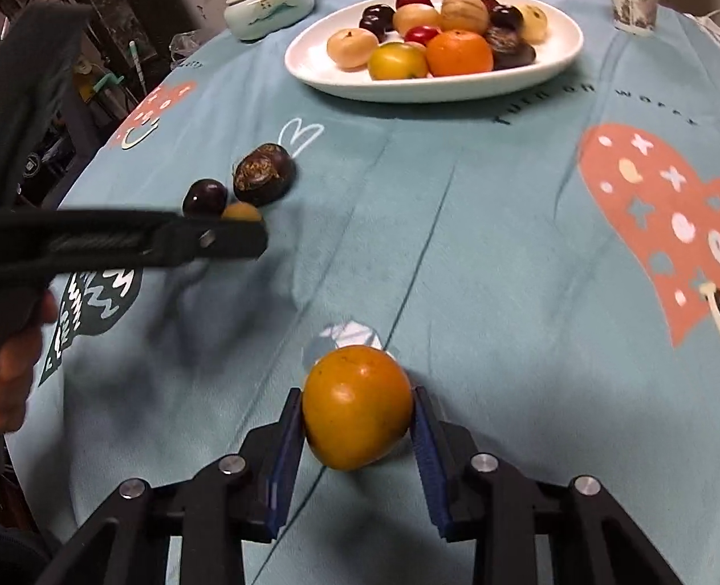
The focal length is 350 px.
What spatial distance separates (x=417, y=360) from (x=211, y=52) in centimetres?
56.5

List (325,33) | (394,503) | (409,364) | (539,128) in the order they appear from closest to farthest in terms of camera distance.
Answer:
(394,503) < (409,364) < (539,128) < (325,33)

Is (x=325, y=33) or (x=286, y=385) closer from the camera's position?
(x=286, y=385)

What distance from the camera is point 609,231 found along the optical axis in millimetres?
138

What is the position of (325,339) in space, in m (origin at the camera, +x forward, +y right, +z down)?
(0.155, -0.016, 0.021)

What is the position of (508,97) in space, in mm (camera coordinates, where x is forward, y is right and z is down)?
(198, 101, -134)

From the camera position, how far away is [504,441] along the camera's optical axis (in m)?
0.115

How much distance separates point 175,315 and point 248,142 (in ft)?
0.471

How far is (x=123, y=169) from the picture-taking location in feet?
1.034

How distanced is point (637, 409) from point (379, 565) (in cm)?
12.0

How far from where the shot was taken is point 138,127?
0.361 metres

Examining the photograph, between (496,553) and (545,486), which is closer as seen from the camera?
(496,553)

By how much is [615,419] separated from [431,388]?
7.9 centimetres

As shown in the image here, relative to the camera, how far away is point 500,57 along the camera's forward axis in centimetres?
19.1

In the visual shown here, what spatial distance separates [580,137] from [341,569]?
254 millimetres

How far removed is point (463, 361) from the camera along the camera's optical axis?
5.30 inches

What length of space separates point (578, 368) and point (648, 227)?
88 millimetres

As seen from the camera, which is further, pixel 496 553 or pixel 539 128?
pixel 539 128

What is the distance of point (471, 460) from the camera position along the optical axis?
74 millimetres

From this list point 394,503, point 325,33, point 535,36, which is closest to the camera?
point 394,503

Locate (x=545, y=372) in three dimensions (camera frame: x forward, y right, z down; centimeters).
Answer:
(12.3, 7.4, 3.1)

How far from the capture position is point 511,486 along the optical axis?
0.209 feet

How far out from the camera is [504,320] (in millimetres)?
137
